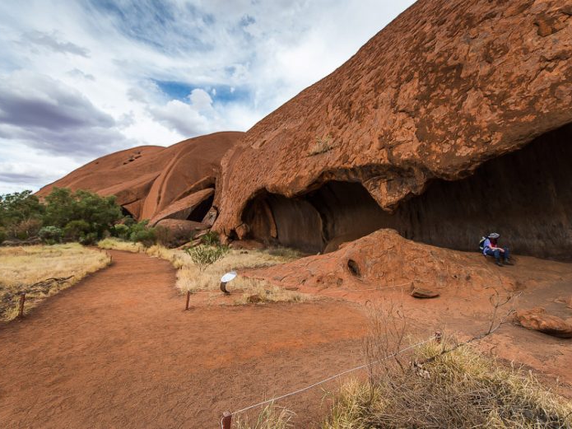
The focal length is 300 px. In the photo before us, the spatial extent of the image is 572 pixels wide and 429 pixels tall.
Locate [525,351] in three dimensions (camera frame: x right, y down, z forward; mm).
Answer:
(2842, 1625, 3663)

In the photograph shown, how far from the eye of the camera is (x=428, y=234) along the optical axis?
384 inches

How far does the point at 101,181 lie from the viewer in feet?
131

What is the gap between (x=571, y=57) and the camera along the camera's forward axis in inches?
210

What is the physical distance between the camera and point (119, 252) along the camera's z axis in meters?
18.0

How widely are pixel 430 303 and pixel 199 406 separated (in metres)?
4.89

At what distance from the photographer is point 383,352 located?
276cm

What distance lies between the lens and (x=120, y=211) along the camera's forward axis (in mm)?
28179

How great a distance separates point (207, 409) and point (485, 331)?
397 cm

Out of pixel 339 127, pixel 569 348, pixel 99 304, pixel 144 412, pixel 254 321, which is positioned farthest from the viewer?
pixel 339 127

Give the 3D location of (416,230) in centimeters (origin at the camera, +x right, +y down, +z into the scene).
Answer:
(430, 55, 1007)

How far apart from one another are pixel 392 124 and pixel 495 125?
2.46 m

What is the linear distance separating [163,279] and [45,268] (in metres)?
4.58

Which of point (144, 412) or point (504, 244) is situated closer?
point (144, 412)

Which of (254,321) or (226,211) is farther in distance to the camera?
(226,211)

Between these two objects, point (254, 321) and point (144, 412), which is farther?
point (254, 321)

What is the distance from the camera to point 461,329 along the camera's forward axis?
4594mm

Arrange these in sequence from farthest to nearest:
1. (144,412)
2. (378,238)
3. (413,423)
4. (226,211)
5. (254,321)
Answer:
(226,211), (378,238), (254,321), (144,412), (413,423)

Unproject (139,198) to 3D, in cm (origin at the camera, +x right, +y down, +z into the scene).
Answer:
(-1720, -193, 3426)

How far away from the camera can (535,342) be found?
3.96 meters

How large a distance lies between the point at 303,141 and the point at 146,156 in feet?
135

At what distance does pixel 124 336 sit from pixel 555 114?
808cm

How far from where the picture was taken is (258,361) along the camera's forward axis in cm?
357
